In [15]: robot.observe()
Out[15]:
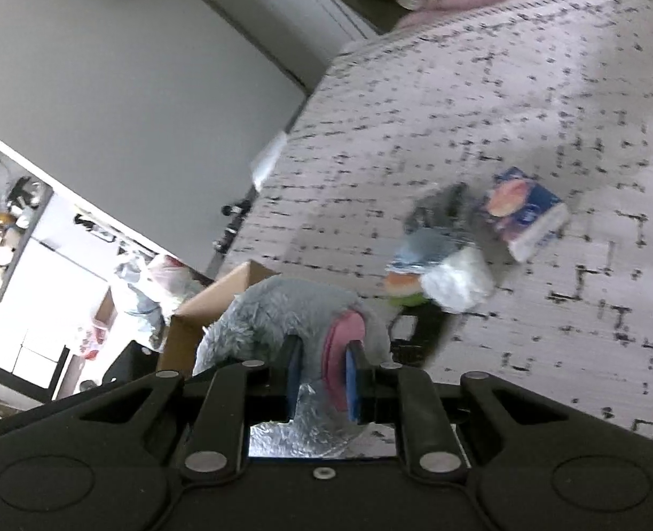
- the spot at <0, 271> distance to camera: 6 feet.
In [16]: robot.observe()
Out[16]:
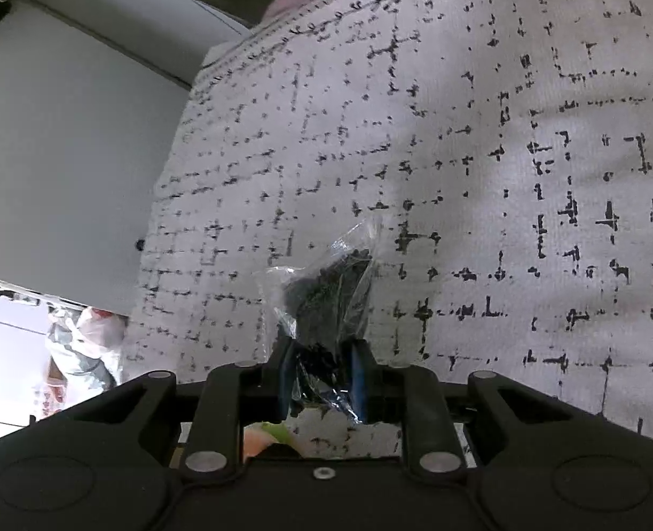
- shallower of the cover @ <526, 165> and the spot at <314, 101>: The cover @ <526, 165>.
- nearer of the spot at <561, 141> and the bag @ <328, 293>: The bag @ <328, 293>.
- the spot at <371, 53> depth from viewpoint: 1 foot.
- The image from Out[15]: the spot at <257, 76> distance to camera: 5 feet.
